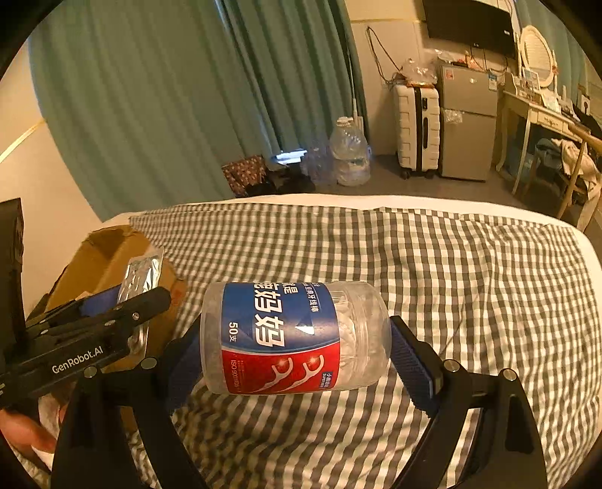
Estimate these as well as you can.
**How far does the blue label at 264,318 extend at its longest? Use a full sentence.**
A ruler laid along the blue label at 264,318 would read about 5.1cm.

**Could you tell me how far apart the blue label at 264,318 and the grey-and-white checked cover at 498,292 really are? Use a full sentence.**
The vector from the blue label at 264,318 to the grey-and-white checked cover at 498,292 has a length of 28.4cm.

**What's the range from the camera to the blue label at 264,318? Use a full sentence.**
The blue label at 264,318 has a depth from the camera of 9.6cm.

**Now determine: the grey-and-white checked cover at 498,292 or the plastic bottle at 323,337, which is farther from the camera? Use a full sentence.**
Of the grey-and-white checked cover at 498,292 and the plastic bottle at 323,337, the one farther from the camera is the grey-and-white checked cover.

